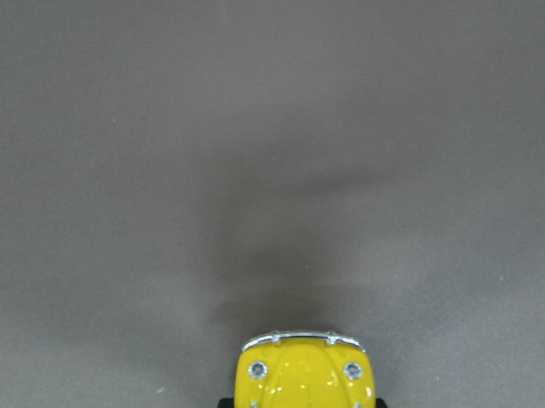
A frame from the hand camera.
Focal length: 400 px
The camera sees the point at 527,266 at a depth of 170 mm.
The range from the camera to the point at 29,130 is 143 mm.
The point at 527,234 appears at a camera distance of 167 mm.
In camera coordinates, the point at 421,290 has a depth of 168 mm.
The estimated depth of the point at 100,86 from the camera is 143 mm.
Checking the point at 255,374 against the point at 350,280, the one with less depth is the point at 255,374.
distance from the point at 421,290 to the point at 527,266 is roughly 47 mm
